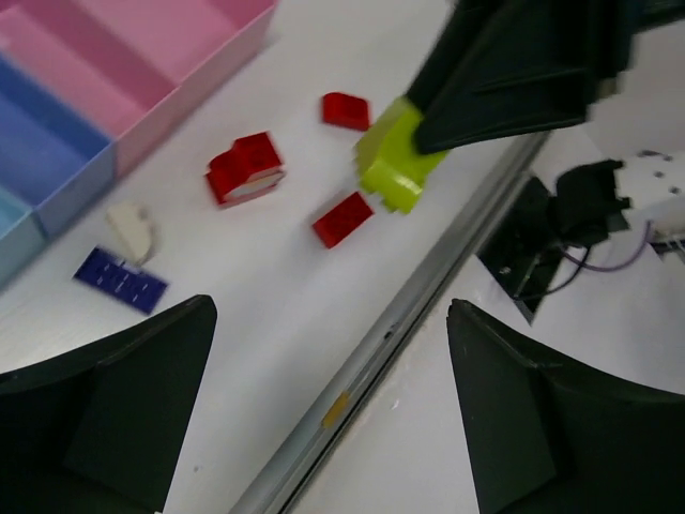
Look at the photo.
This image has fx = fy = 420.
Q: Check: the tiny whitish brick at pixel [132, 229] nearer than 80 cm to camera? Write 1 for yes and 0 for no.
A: 1
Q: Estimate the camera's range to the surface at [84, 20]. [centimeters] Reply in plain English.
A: The surface at [84, 20] lies at roughly 33.1 cm from the camera.
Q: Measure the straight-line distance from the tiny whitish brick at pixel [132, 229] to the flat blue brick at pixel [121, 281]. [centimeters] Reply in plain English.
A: Taking depth into account, the tiny whitish brick at pixel [132, 229] and the flat blue brick at pixel [121, 281] are 4.3 cm apart.
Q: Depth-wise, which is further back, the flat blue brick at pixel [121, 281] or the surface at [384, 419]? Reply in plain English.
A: Between the surface at [384, 419] and the flat blue brick at pixel [121, 281], the one that lies farther from the camera is the surface at [384, 419].
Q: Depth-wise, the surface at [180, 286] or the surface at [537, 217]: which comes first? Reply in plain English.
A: Measured from the camera, the closer of the surface at [180, 286] and the surface at [537, 217] is the surface at [180, 286].
